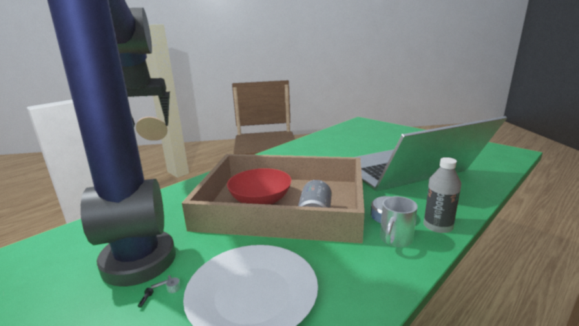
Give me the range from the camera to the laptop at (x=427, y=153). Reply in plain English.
From the lens, the laptop at (x=427, y=153) is about 34.4 in away.
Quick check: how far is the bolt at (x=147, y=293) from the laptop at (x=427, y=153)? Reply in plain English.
Taking depth into account, the bolt at (x=147, y=293) and the laptop at (x=427, y=153) are 28.1 in apart.
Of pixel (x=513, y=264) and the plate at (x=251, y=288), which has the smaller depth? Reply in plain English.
Checking pixel (x=513, y=264) against the plate at (x=251, y=288), the one with less depth is the plate at (x=251, y=288).
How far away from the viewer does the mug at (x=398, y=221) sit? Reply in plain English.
The camera sees the mug at (x=398, y=221) at a depth of 26.9 in.
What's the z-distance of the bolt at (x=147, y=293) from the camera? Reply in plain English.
The estimated depth of the bolt at (x=147, y=293) from the camera is 23.4 in.
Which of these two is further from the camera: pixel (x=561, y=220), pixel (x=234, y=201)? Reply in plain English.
Measured from the camera, the farther of pixel (x=561, y=220) and pixel (x=234, y=201) is pixel (x=561, y=220).
